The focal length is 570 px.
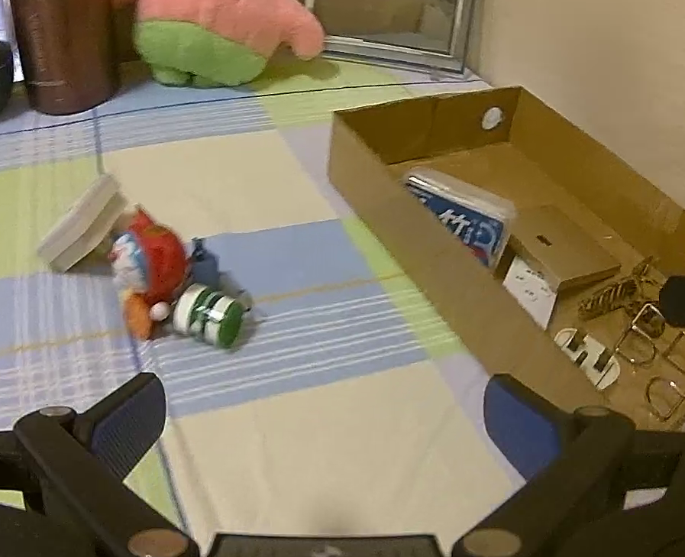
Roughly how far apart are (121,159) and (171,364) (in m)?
0.236

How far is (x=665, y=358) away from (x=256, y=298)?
29.6 cm

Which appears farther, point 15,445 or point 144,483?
point 144,483

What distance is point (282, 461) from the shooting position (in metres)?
0.294

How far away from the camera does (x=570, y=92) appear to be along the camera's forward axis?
55.4 centimetres

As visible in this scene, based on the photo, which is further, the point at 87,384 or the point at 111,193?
the point at 111,193

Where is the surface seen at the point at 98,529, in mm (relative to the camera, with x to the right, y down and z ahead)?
(-30, 32, 63)

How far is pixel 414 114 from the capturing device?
0.476m

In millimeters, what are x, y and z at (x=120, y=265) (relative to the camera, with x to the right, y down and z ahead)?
(-128, -7, 312)

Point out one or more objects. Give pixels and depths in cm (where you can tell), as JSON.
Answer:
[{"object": "brown cardboard tray", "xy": [380, 186], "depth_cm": 39.8}, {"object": "brown canister", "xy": [61, 14], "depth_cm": 46.1}, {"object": "blue tissue pack", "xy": [460, 216]}, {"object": "white box", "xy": [84, 225], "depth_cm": 34.1}, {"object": "green-and-white roll", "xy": [212, 319], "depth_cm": 32.6}]

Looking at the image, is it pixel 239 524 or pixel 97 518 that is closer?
pixel 97 518

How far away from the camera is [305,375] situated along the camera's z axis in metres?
0.336

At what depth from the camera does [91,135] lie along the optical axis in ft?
1.644

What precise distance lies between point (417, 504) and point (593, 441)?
0.703ft

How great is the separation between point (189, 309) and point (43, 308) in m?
0.113

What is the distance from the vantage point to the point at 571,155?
489 millimetres

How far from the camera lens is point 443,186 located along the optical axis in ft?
1.263

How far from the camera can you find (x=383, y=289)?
15.62 inches
